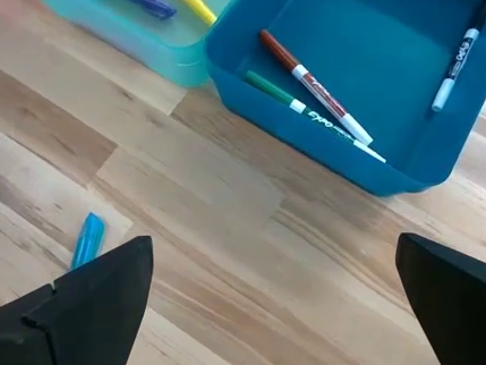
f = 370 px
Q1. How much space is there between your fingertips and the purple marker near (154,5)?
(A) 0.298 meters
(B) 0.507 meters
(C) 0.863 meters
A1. A

